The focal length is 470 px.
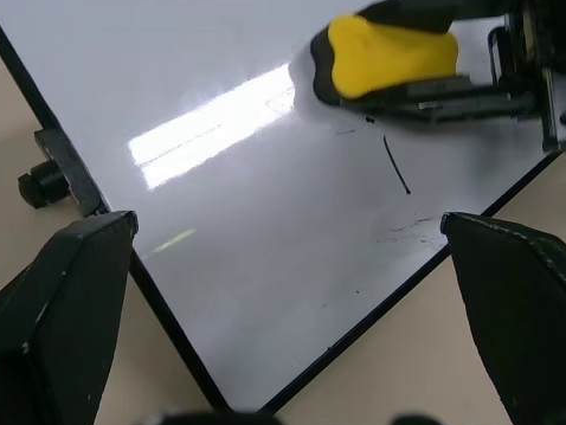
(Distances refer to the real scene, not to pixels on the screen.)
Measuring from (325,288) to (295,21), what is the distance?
119 mm

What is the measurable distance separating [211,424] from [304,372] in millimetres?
135

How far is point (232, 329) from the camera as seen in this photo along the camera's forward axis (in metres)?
0.17

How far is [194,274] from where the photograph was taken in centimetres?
17.0

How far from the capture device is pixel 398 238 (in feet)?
0.71

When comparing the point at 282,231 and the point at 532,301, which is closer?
the point at 532,301

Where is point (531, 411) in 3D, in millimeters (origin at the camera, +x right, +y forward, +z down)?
(38, 75, 30)

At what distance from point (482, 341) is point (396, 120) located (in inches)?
6.03

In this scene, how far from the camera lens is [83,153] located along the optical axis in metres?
0.16

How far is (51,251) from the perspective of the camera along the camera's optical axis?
2.82 inches

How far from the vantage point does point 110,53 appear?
0.17 meters

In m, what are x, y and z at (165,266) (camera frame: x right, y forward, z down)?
(-0.042, 0.166, 0.019)

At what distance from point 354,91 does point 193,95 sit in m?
0.07

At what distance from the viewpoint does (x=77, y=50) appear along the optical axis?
0.16 m

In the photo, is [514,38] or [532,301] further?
[514,38]

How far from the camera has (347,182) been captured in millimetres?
210

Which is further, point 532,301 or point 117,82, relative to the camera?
point 117,82

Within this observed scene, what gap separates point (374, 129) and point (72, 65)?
13.3 cm

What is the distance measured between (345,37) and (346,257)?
9.5 cm

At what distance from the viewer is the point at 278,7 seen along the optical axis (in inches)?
8.08

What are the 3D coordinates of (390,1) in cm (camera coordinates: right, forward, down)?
(4.6, 19.9, -9.1)
